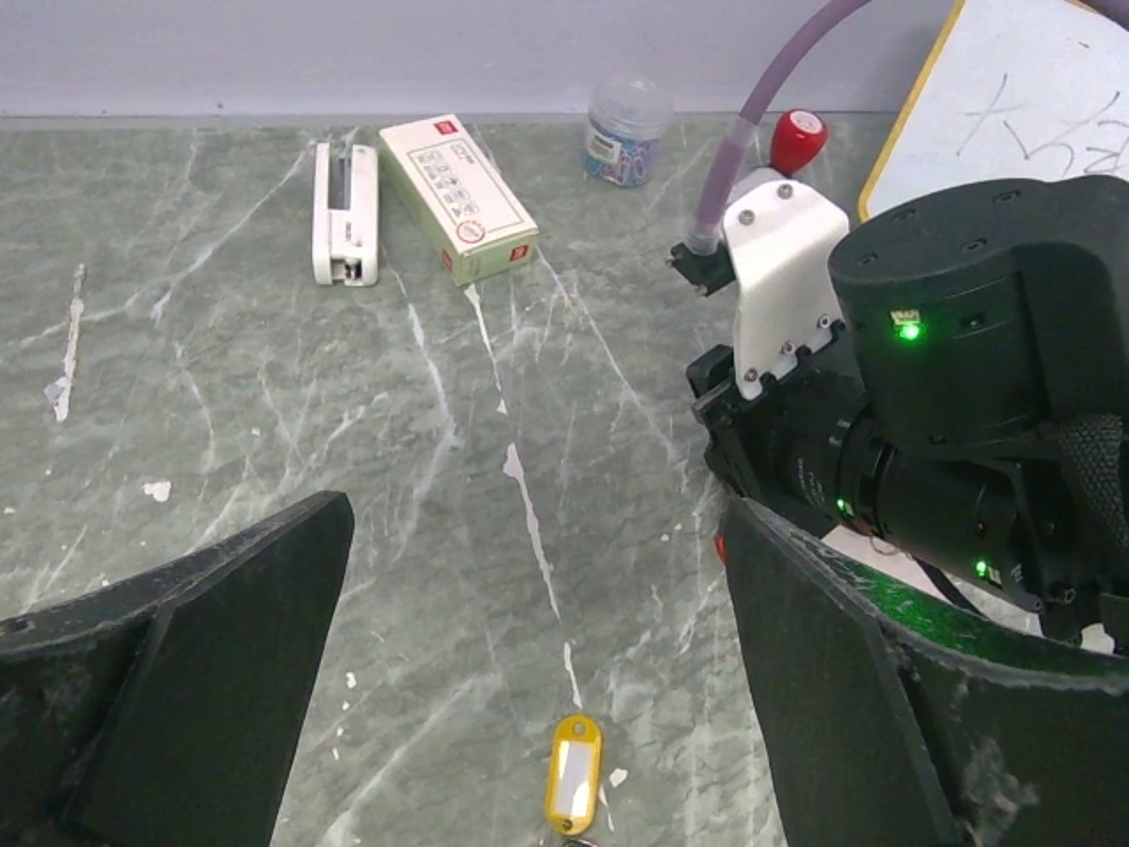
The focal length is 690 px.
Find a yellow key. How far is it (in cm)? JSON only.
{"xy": [574, 773], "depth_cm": 30.7}
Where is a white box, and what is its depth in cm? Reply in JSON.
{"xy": [456, 198], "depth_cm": 42.6}
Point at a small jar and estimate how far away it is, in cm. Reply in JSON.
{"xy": [628, 127], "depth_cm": 47.9}
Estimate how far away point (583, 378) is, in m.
0.421
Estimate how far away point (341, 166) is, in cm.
43.8
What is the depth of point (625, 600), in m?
0.355
